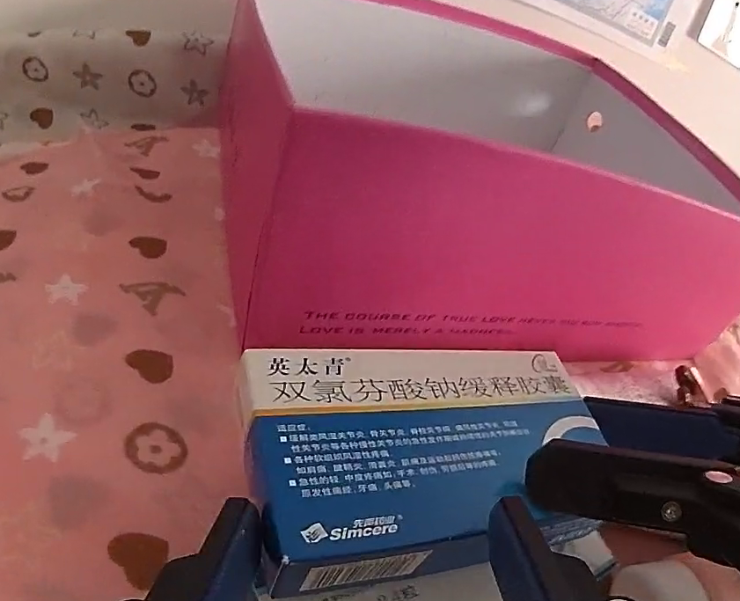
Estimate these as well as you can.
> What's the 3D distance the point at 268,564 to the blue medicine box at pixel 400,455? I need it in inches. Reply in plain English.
approx 1.6 in
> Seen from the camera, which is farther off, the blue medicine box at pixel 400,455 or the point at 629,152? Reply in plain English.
I'd go with the point at 629,152.
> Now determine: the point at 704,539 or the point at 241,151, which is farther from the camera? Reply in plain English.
The point at 241,151 is the more distant one.
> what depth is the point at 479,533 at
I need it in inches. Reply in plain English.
That's 4.7 in.
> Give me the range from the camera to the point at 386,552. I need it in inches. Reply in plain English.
I'd say 4.4 in.
